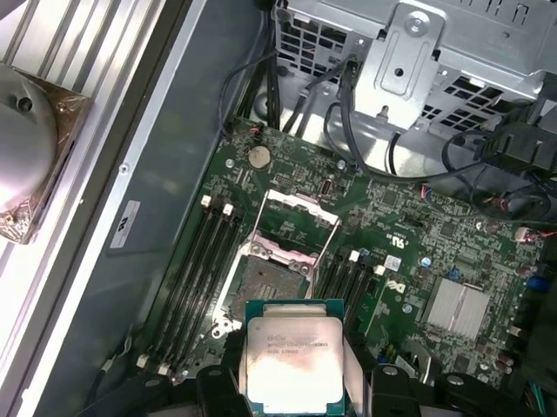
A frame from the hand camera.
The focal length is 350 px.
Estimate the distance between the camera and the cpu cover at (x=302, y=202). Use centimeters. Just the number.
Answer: 26
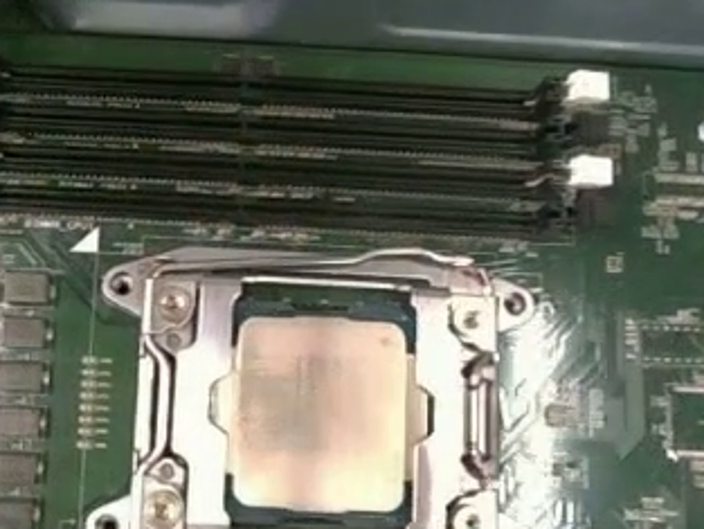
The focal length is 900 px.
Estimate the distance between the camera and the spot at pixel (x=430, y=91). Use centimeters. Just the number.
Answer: 23
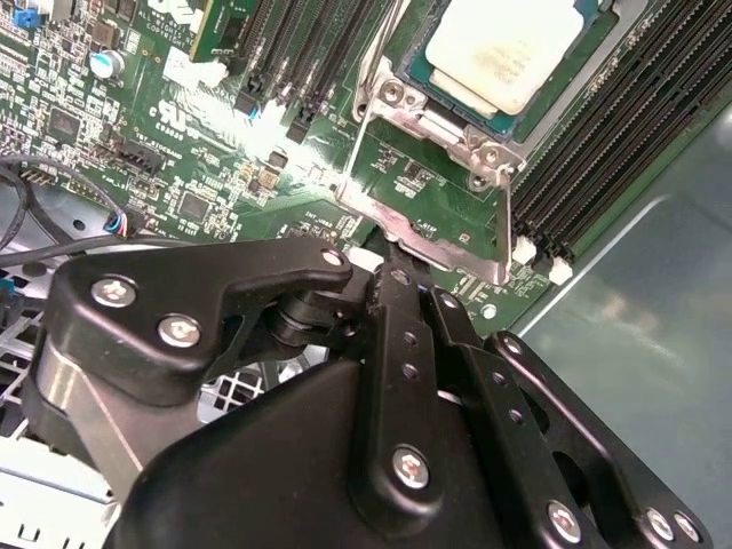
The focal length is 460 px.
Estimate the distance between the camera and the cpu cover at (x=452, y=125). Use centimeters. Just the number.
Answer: 18
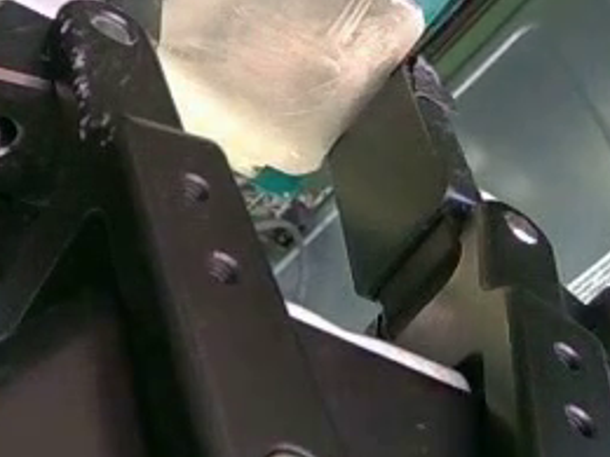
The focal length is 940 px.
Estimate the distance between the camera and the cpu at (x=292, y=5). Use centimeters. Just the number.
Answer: 14
